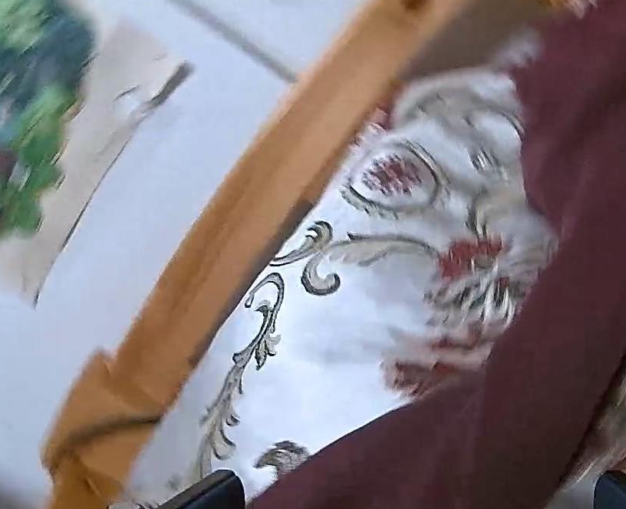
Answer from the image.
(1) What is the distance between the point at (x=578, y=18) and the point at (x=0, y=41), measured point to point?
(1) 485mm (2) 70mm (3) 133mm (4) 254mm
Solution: (1)
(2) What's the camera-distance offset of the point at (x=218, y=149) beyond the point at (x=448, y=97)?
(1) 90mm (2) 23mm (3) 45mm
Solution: (1)
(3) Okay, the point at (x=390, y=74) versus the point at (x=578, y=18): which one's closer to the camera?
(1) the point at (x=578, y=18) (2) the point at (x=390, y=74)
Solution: (1)
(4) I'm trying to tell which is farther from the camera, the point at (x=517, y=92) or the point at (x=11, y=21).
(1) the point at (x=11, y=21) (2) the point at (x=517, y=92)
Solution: (1)
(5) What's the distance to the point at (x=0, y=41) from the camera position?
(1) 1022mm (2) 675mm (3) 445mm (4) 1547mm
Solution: (3)
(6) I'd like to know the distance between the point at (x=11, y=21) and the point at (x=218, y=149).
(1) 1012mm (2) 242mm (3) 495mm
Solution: (2)
